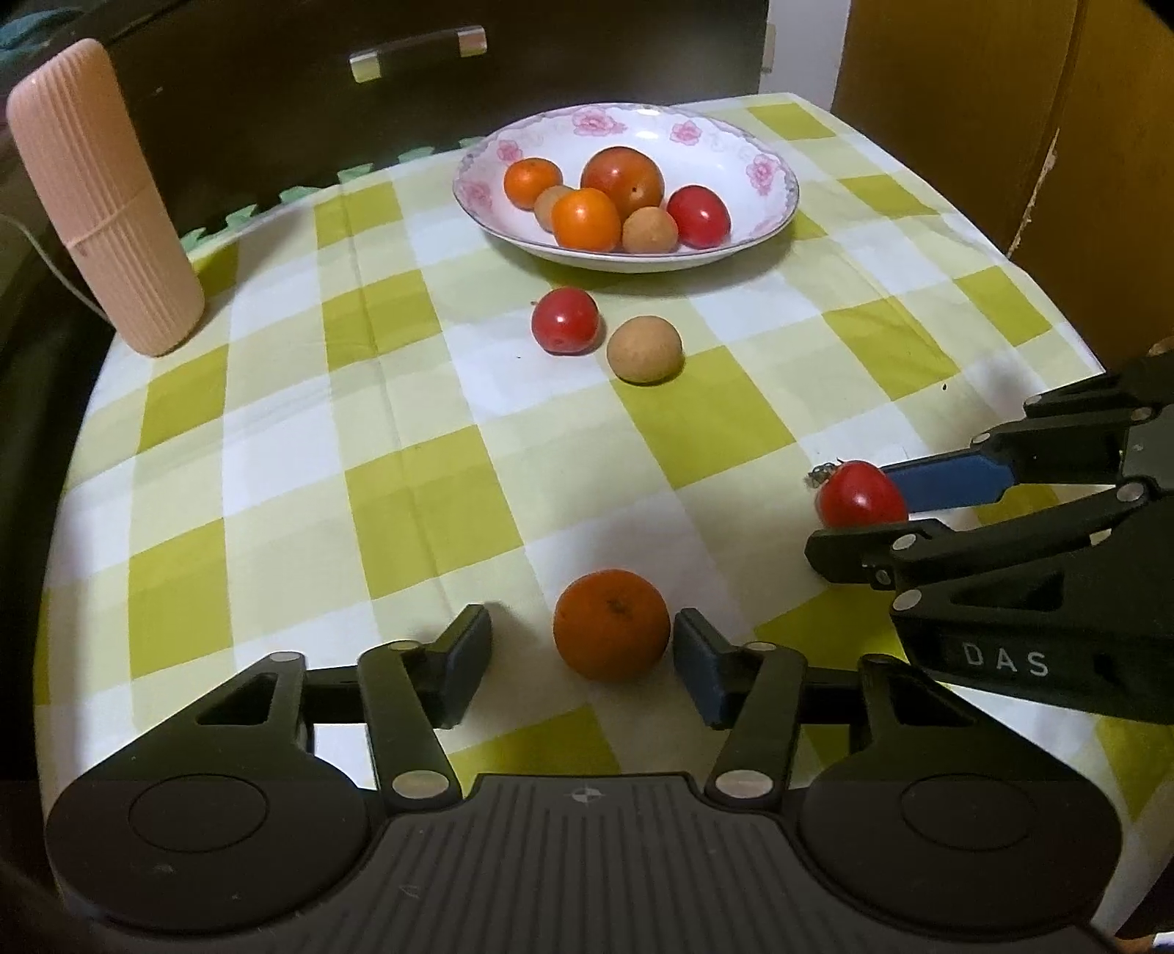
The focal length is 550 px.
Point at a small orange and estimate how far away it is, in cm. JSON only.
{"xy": [610, 624], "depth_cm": 13.9}
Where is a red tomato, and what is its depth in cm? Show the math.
Position in the image: (565, 321)
Opposite edges: (530, 321), (603, 321)
Apparent span = 603 - 530 = 73 px
Real span ≈ 3.0 cm
Distance from the camera = focal length * real span / apparent span = 550 * 3.0 / 73 = 22.6 cm
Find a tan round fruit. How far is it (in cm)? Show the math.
Position in the image: (644, 348)
Opposite edges: (607, 359), (682, 344)
Apparent span = sqrt((682 - 607)^2 + (359 - 344)^2) = 76 px
Real span ≈ 3.1 cm
Distance from the camera = focal length * real span / apparent span = 550 * 3.1 / 76 = 22.4 cm
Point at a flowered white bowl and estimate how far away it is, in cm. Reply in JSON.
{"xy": [763, 166], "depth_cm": 26.6}
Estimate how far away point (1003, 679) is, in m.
0.080
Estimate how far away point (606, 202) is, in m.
0.229
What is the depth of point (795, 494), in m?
0.194
